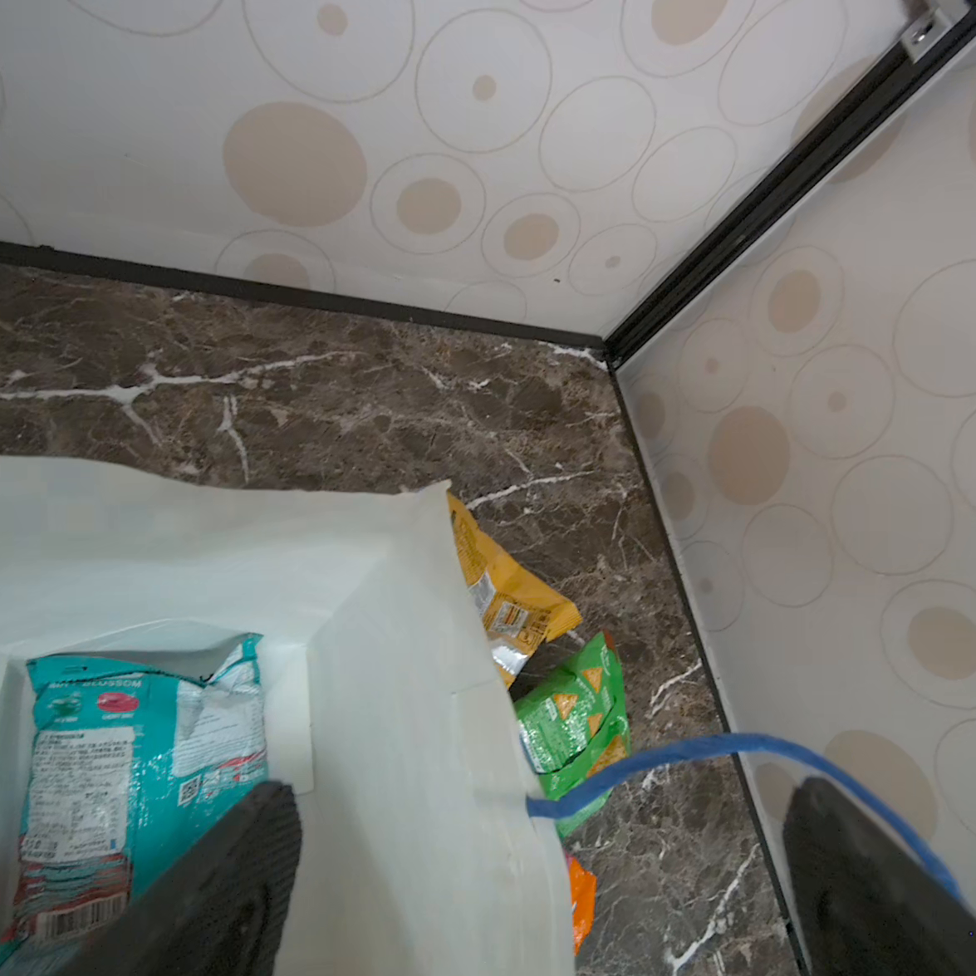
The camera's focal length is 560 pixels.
Is the teal packet seen at <129, 758>'s pixel column index in the image lower than the green packet seen at <569, 717>'s? -> Yes
If the camera's near clipping plane were pushed steadily outward, which of the yellow packet seen at <507, 595> or the teal packet seen at <129, 758> would get clipped first? -> The teal packet
To push the teal packet seen at <129, 758> away from the yellow packet seen at <507, 595>, should I put my hand on the left or right side of the teal packet seen at <129, 758>, as seen from the camera? -> Right
If this photo were converted to a disparity image with closer points shown lighter, which would be darker, the teal packet seen at <129, 758> or the yellow packet seen at <507, 595>? -> The yellow packet
